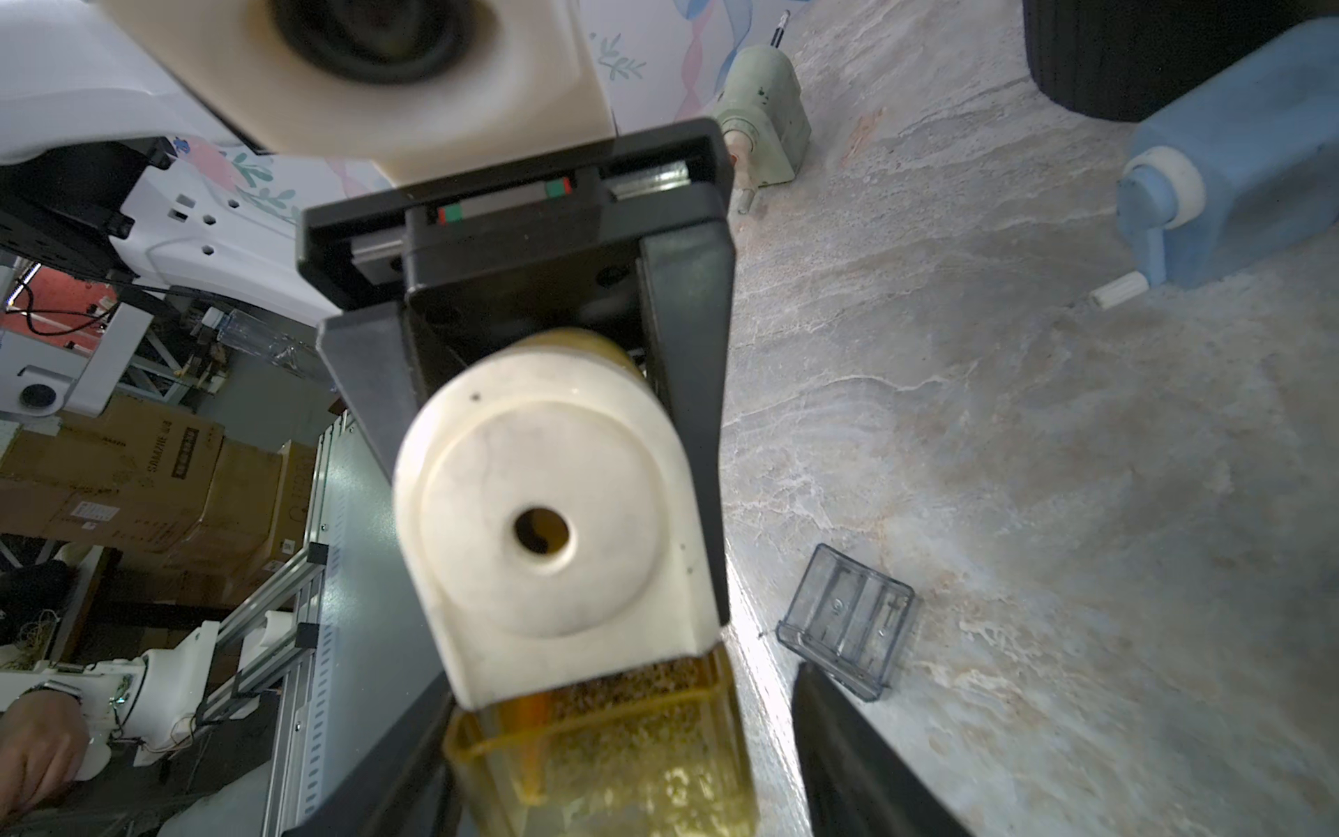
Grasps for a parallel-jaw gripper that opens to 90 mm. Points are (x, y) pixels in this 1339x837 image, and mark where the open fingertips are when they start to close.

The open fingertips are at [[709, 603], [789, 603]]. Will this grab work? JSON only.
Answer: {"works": false, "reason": "finger_hits_object"}

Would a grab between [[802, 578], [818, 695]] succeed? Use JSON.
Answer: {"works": true}

